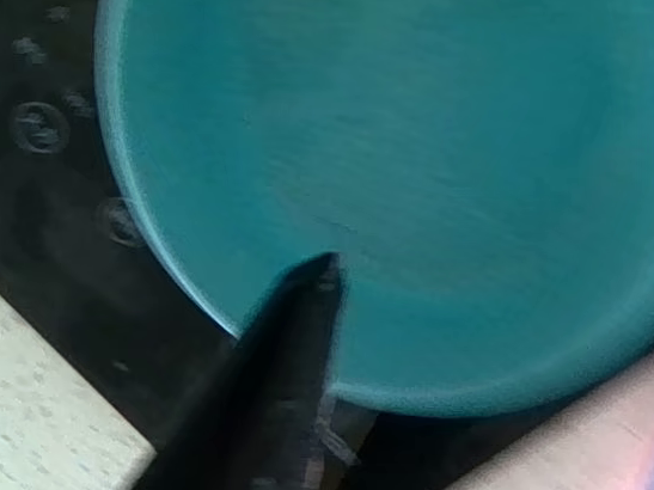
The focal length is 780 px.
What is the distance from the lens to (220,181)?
0.187m

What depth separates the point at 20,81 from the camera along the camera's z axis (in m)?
0.203

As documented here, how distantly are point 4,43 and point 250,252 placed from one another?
0.250ft

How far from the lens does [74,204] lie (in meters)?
0.210

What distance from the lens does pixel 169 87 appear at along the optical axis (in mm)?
180

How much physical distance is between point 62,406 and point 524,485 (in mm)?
137

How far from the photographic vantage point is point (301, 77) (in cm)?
18.5

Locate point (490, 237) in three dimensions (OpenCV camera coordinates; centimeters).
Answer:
(4.0, -0.2, 18.5)

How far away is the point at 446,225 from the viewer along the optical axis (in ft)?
0.612

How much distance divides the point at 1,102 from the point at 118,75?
0.047m

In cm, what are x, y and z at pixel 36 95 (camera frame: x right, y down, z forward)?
(-6.8, -3.5, 20.3)

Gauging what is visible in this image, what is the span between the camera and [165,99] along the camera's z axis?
18.0 cm

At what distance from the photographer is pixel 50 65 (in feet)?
0.658

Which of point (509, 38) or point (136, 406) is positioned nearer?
point (509, 38)

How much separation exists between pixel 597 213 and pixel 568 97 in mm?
27

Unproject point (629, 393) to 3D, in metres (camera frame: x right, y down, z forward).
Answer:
(0.086, 0.042, 0.209)

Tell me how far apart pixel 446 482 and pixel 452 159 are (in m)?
0.100

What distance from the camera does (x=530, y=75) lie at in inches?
6.90
